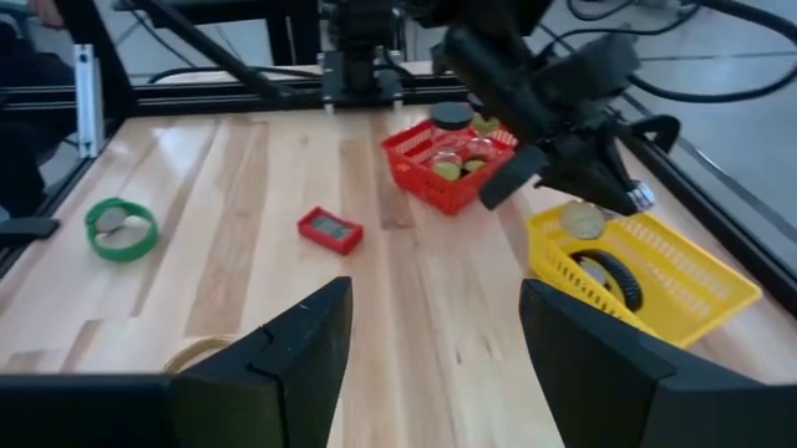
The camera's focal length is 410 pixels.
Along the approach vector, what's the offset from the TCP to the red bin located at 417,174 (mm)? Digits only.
341
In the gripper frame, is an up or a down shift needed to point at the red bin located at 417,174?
down
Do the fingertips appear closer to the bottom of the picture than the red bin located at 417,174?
yes
